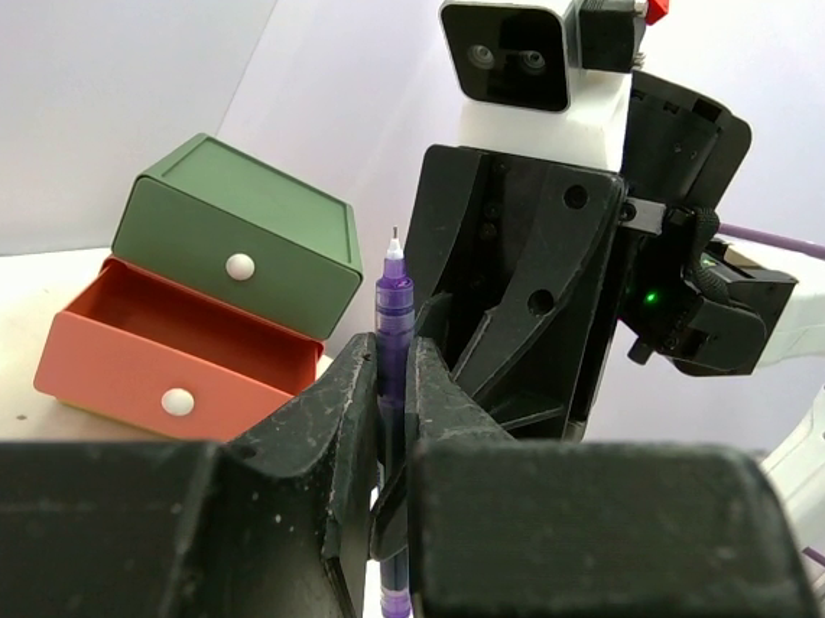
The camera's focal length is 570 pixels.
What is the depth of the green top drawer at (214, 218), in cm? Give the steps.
Physical span: about 18.4 cm
Opposite edges: (135, 185), (360, 279)
Span in the image = sqrt((360 - 135)^2 + (279 - 185)^2) = 244 px
Distance from the camera = focal length * physical span / span in the image = 570 * 18.4 / 244 = 43.0 cm
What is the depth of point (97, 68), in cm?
64.2
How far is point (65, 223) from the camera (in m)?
0.730
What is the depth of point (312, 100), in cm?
82.7
